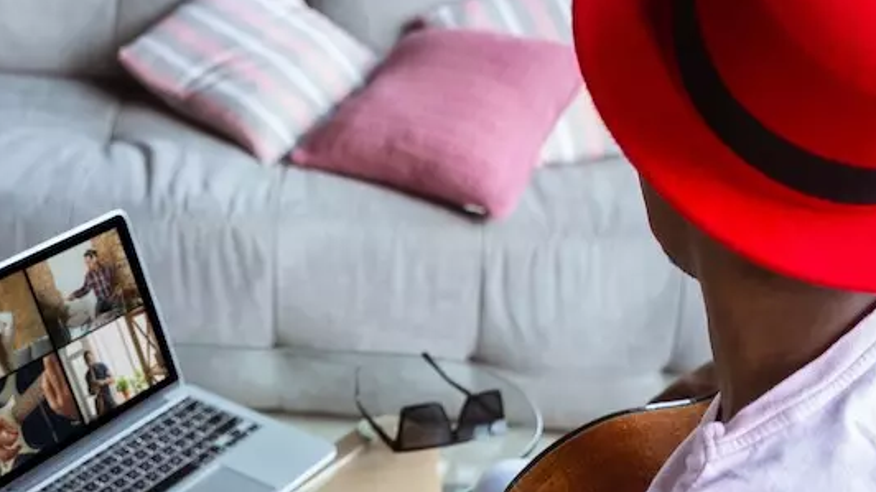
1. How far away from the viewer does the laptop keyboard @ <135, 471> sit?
Approximately 1.607 metres.
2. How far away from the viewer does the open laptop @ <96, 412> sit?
Approximately 1.626 metres.
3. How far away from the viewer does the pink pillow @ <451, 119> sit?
Approximately 2.207 metres.
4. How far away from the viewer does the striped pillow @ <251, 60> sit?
Approximately 2.322 metres.
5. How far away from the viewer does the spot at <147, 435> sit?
Approximately 1.643 metres.
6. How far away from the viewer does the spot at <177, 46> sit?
Approximately 2.356 metres.
